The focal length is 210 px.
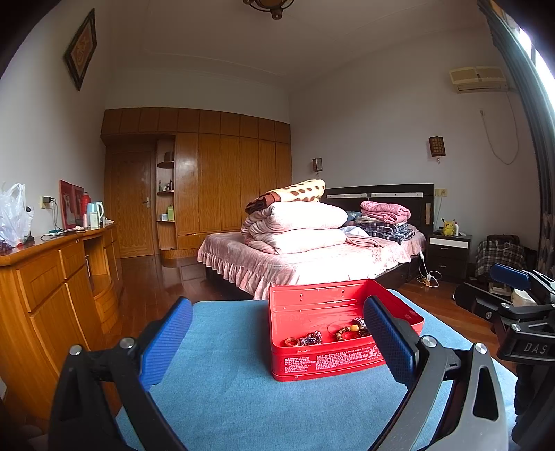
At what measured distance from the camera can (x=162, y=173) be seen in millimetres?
3114

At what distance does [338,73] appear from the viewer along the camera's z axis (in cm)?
282.6

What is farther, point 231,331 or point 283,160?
point 283,160

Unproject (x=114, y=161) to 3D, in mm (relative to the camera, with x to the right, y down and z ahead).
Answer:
(-2905, -1340, 2801)

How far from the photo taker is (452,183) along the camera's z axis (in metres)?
1.77

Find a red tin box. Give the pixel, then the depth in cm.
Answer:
[326, 364], 25.5 cm

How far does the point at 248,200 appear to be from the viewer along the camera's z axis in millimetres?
3754

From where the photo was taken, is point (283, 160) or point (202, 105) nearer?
point (202, 105)

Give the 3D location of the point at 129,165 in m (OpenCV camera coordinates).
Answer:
(-2.623, -1.255, 2.970)

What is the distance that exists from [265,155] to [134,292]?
3.20 m

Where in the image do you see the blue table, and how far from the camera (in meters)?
(222,399), 0.217 meters

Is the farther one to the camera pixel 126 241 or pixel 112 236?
pixel 126 241

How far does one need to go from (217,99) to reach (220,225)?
7.620 ft

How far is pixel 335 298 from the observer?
1.580 feet

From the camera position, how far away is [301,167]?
391.8cm

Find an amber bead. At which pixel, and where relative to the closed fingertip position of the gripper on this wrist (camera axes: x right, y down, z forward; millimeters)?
(352, 329), offset (147, 146, 240)

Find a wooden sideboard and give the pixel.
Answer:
[45, 284]

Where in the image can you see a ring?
(292,342)

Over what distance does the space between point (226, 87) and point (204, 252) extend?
3.08 metres

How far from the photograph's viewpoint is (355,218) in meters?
2.54

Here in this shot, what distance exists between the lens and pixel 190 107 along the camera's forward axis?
9.648 feet

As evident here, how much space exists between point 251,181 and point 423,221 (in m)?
2.87
